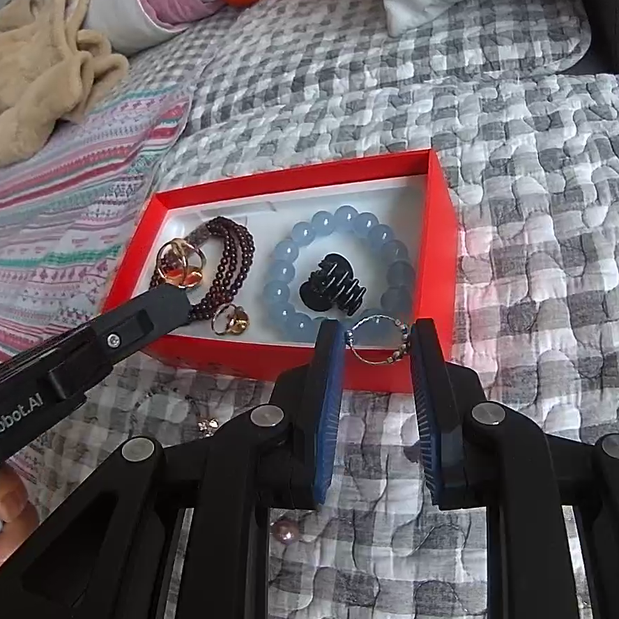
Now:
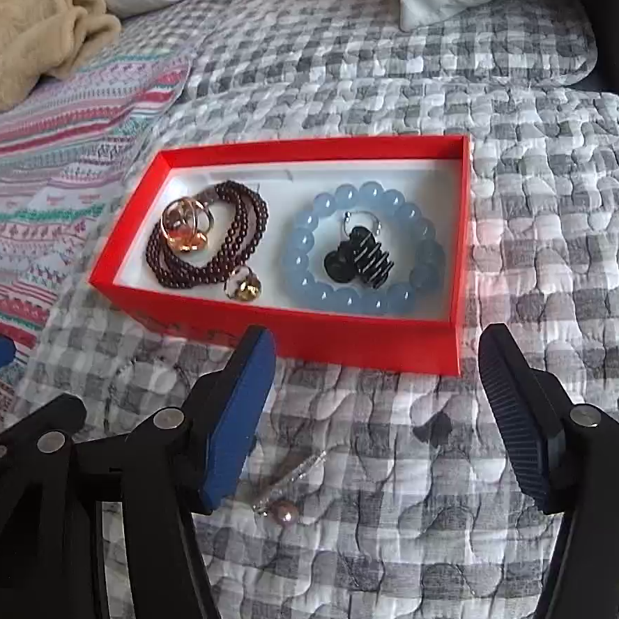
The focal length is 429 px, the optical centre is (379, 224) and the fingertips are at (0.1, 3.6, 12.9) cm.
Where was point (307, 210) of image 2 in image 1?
[286, 240]
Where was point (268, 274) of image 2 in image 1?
[253, 308]
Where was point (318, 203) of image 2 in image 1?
[296, 233]
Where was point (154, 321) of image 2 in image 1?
[164, 356]
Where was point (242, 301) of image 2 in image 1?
[231, 336]
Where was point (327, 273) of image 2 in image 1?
[305, 303]
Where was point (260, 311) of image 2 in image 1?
[244, 346]
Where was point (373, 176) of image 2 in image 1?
[347, 200]
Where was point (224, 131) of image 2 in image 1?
[223, 162]
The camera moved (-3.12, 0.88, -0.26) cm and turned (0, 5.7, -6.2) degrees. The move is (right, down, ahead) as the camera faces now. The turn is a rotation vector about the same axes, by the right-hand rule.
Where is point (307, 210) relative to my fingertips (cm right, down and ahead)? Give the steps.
In image 1: (286, 240)
Lens distortion: small
Without the rotation = (286, 240) rotated by (0, -5.7, 6.2) degrees = (239, 228)
Shift in x = 239 − 307 = -68 px
Pixels from centre = 239 − 379 = -140 px
Depth = (focal length × move right − pixels from centre × move ahead) ÷ shift = (429 × (-3.12) − (-140) × (-0.26)) ÷ (-68) = (-1338.48 − 36.4) ÷ (-68) = -1374.88 ÷ (-68) = 20.2 cm
Right of the camera = (x − centre x) × depth ÷ focal length = (307 − 379) × 20.2 ÷ 429 = -3.4 cm
Down from the camera = (y − centre y) × depth ÷ focal length = (210 − 224) × 20.2 ÷ 429 = -0.7 cm
Offset = (right, down, depth) − fingertips = (-3.4, -0.7, 20.2) − (0.1, 3.6, 12.9) = (-3.5, -4.3, 7.3) cm
Is that point where the fingertips would close? no
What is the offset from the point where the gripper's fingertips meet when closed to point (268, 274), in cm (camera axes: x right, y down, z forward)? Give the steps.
In image 1: (253, 308)
Lens distortion: small
Without the rotation = (253, 308) rotated by (0, -5.7, 6.2) degrees = (196, 294)
Shift in x = 196 − 268 = -72 px
Pixels from centre = 196 − 379 = -183 px
Depth = (focal length × move right − pixels from centre × move ahead) ÷ shift = (429 × (-3.12) − (-183) × (-0.26)) ÷ (-72) = (-1338.48 − 47.58) ÷ (-72) = -1386.06 ÷ (-72) = 19.3 cm
Right of the camera ≈ -5.2 cm
Down from the camera ≈ 2.3 cm
Offset = (right, down, depth) − fingertips = (-5.2, 2.3, 19.3) − (0.1, 3.6, 12.9) = (-5.3, -1.3, 6.4) cm
Is that point where the fingertips would close? no
